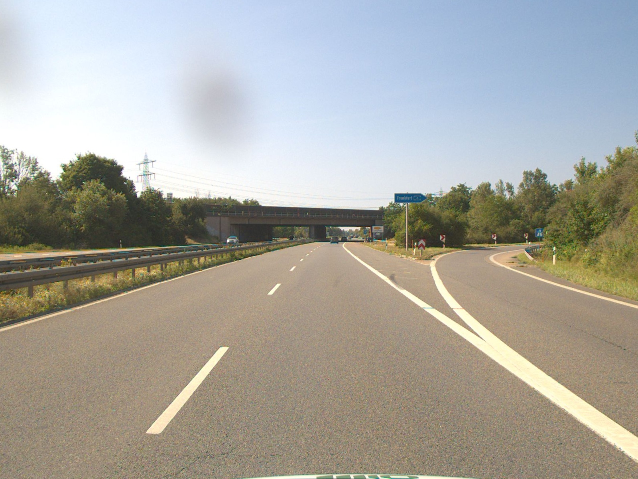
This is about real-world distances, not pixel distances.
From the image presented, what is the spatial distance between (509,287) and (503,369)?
13.2m

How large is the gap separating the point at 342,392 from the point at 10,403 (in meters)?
3.05

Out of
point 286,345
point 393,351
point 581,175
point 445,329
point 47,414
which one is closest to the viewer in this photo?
point 47,414

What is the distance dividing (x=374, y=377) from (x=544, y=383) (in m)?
1.80

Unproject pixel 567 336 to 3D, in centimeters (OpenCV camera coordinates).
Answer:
(391, 145, 1007)

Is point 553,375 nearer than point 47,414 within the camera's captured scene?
No

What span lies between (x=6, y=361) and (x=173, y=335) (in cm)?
254

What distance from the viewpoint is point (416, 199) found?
66.5m

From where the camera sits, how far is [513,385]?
21.9 feet

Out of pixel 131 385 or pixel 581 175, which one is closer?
pixel 131 385

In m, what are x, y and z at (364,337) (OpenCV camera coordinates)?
(0.69, 1.44, 9.89)

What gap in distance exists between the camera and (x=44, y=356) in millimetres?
8106

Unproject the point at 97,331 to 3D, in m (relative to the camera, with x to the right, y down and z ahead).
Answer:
(-3.48, 1.38, 10.20)

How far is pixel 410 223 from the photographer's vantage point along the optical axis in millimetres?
75069

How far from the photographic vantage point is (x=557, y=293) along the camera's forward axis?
59.8 ft

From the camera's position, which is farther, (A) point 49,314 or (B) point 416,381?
(A) point 49,314

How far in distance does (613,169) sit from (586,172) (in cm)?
1847

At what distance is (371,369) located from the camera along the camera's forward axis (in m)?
7.56

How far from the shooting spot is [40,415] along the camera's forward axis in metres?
5.48

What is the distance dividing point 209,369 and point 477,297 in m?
10.5

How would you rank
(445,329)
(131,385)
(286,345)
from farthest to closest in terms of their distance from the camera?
(445,329), (286,345), (131,385)

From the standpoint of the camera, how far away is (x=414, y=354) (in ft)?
27.6

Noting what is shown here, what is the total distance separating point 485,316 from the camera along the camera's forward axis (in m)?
12.5
